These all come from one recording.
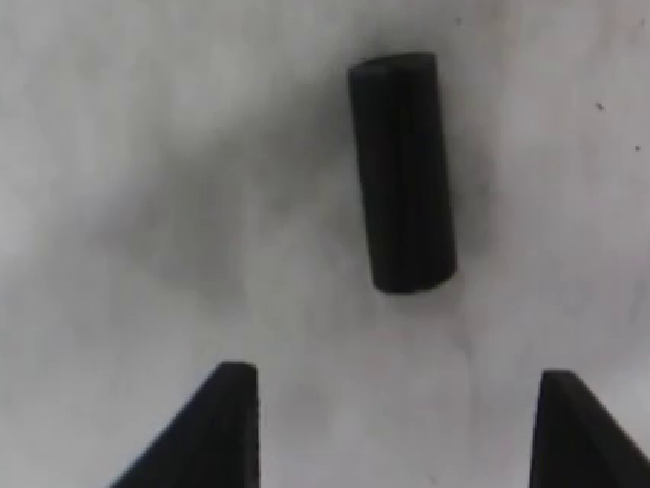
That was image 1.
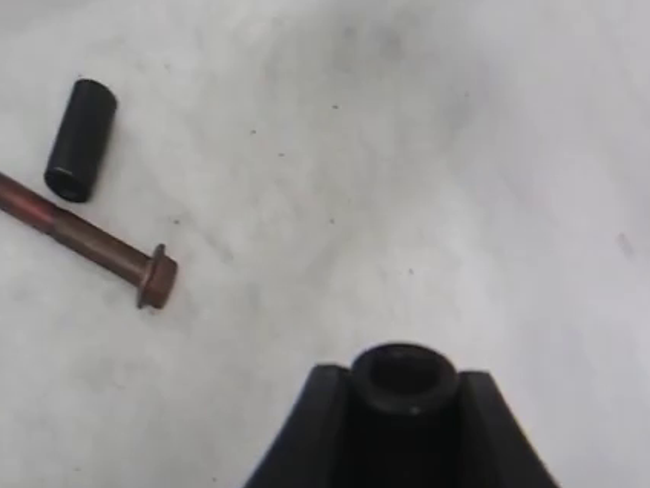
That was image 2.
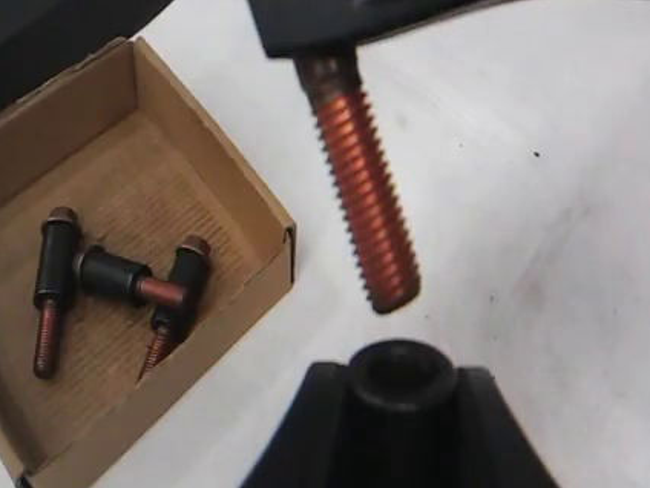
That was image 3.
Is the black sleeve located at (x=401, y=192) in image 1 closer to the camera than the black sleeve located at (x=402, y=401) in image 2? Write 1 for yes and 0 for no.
0
